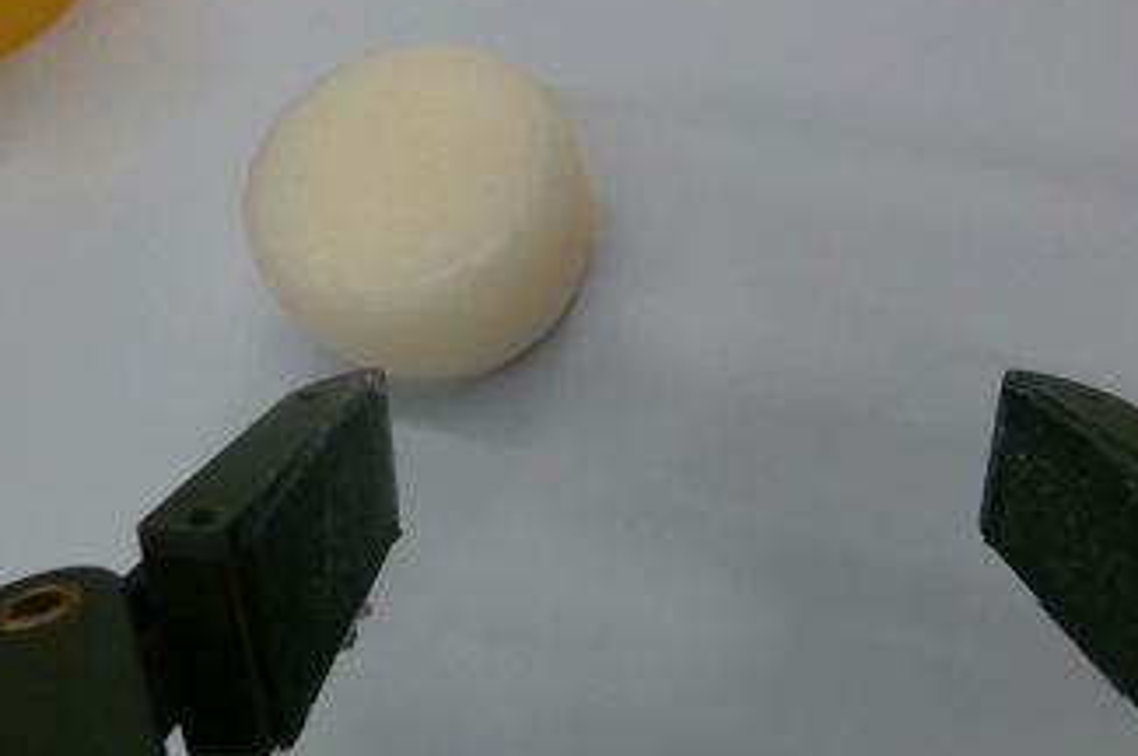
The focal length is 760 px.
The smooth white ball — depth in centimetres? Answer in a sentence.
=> It's about 13.8 cm away.
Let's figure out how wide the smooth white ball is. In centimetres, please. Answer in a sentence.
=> I'd estimate 6.7 cm.
